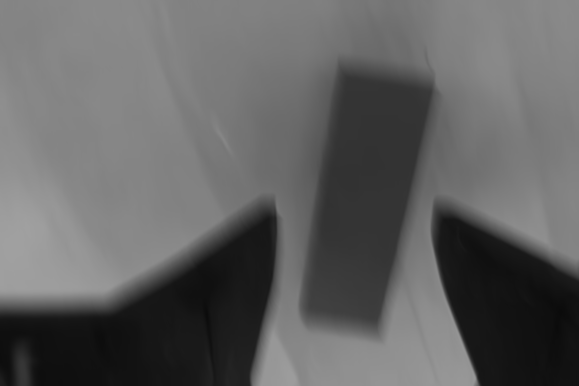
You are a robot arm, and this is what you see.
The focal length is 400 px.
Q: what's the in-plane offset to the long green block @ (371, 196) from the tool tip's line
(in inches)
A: 0.2 in to the right; 0.3 in up.
